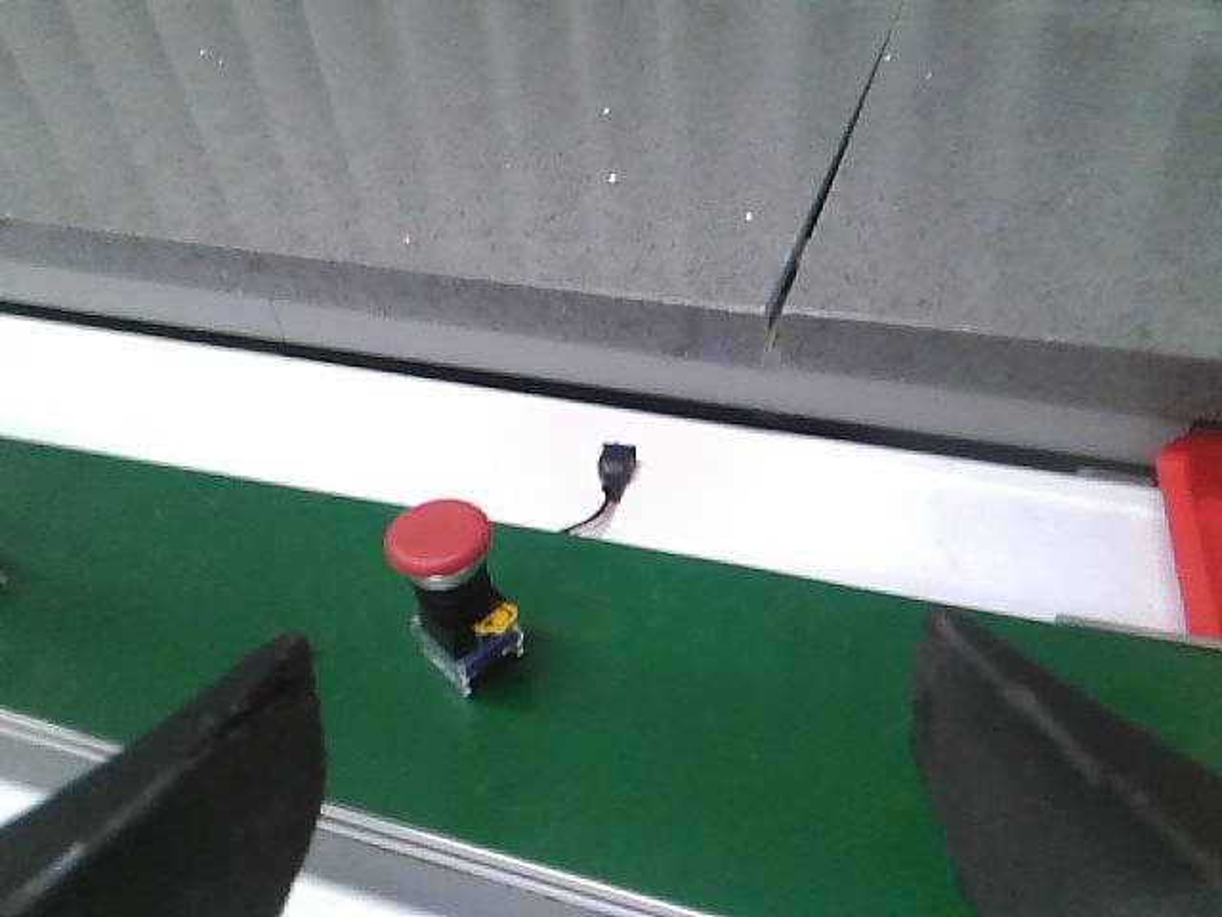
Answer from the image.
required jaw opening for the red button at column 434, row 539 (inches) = 1.4
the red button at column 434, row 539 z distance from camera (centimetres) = 32.0
